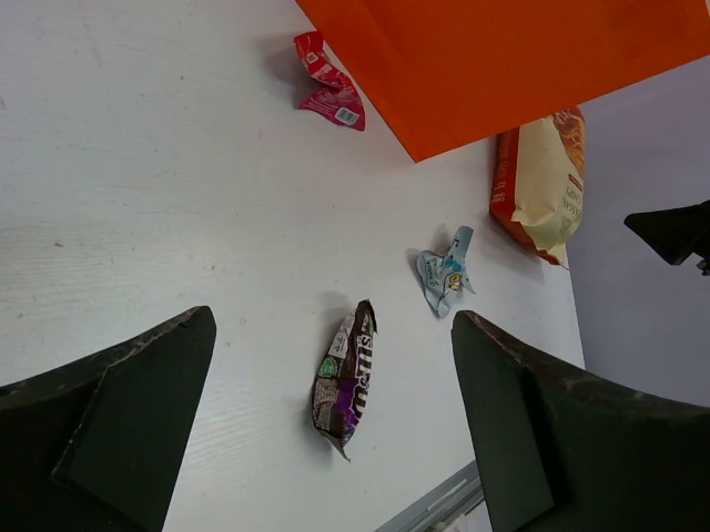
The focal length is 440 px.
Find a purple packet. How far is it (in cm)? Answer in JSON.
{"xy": [346, 382], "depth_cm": 35.0}
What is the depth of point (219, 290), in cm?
31.1
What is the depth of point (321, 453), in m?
0.353
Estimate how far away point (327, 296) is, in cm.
37.9
